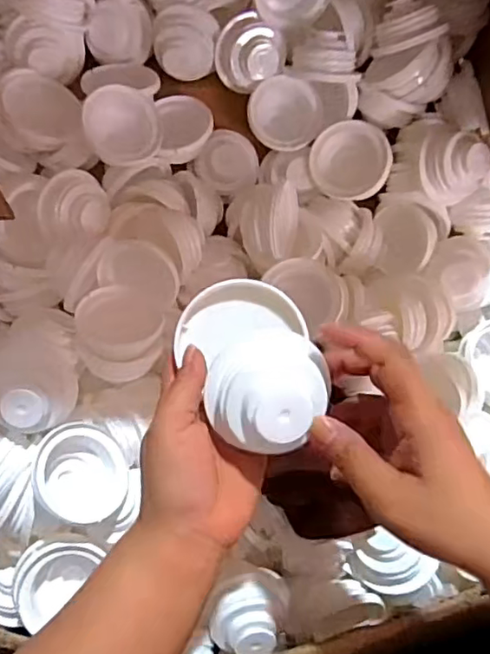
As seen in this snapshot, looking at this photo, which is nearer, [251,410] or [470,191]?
[251,410]

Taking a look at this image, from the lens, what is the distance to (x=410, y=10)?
54.9 centimetres

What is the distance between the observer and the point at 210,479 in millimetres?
313

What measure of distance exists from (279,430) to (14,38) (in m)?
0.461

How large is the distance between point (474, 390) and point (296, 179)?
26.0 centimetres

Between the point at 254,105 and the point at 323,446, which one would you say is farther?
the point at 254,105

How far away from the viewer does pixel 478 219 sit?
0.592 m

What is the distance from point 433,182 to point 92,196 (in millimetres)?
316

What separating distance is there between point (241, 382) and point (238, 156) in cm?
32.4

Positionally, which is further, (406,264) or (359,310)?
(406,264)

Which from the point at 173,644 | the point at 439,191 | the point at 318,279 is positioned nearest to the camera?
the point at 173,644

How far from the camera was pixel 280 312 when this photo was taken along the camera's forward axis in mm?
351

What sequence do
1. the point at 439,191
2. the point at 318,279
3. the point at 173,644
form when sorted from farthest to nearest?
the point at 439,191 > the point at 318,279 > the point at 173,644

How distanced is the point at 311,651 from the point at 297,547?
86mm

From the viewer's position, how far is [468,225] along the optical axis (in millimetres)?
598

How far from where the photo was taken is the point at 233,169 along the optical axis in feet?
1.879

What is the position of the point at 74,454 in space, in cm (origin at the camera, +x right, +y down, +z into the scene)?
(-13.7, 10.2, 44.7)

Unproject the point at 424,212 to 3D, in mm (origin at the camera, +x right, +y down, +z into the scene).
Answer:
(172, -111, 572)

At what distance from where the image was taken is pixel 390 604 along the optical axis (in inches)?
19.67

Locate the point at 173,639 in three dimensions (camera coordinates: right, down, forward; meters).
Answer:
(-0.038, 0.166, 0.302)

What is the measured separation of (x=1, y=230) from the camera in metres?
0.480

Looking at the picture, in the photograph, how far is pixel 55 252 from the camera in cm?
48.9

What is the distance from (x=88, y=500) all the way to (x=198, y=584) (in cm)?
14.9
